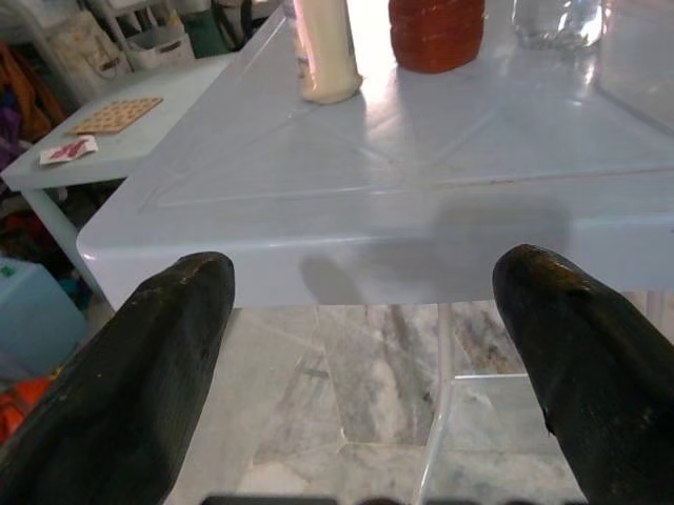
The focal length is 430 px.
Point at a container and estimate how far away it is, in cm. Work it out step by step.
Pixel: (436, 34)
Edge pixels: (391, 36), (481, 36)
Size in the image = 481 - 391 = 90 px
Physical size ≈ 6.1 cm
Distance = focal length · physical size / size in the image = 430 · 6.1 / 90 = 29.1 cm
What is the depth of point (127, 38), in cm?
135.6
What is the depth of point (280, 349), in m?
1.010
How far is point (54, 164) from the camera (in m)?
0.941
